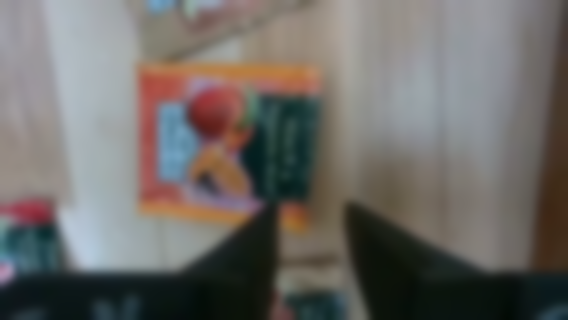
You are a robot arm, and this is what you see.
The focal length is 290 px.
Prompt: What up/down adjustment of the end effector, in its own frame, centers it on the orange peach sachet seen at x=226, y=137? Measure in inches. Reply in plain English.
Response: A correction of 0.9 inches up.

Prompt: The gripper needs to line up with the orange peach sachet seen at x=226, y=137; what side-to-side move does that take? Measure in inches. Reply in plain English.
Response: That's 1.4 inches to the left.

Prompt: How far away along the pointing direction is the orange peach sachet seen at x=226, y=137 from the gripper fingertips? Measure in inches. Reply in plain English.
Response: Roughly 0.6 inches ahead of the tips.

